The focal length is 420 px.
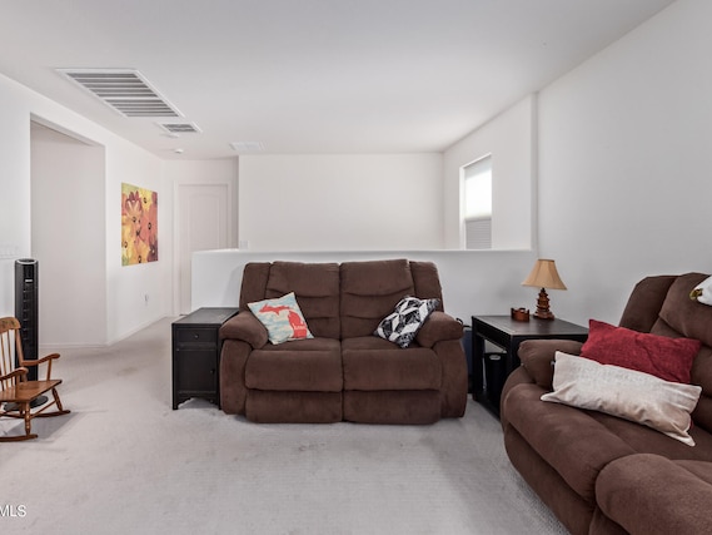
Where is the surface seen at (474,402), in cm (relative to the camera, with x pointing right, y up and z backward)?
(90, -103, -328)

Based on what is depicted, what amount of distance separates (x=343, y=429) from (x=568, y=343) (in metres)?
1.45

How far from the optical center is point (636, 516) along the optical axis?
49.3 inches

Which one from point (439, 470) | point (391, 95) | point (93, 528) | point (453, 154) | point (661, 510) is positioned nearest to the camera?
point (661, 510)

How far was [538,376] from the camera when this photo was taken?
2193mm

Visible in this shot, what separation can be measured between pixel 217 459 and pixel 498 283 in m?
2.68

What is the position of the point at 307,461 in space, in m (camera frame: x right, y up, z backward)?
(-0.27, -1.07, -2.33)

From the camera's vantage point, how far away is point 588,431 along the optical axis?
1.62 m

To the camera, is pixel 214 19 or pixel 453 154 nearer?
pixel 214 19

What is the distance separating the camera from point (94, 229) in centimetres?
461

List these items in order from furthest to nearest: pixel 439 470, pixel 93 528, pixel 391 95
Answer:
pixel 391 95
pixel 439 470
pixel 93 528

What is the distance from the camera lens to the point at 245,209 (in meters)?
6.07

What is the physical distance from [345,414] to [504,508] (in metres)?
1.15

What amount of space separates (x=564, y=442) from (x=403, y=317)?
5.03 ft

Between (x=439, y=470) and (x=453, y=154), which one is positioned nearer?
(x=439, y=470)

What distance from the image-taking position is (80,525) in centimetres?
176

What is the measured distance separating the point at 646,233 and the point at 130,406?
3652 millimetres

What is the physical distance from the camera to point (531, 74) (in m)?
3.35

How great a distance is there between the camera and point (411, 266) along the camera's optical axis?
11.5ft

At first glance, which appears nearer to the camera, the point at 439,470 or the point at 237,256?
the point at 439,470

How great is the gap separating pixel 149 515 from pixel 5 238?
262 centimetres

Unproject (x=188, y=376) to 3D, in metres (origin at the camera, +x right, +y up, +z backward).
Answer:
(-1.22, -0.79, -3.04)

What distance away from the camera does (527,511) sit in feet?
6.29
